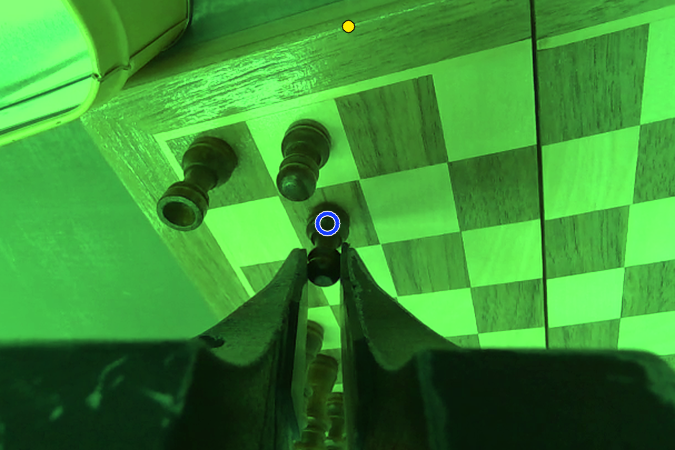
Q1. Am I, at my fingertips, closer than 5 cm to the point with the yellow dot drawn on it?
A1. No

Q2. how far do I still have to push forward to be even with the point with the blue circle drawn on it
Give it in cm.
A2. 1.0 cm

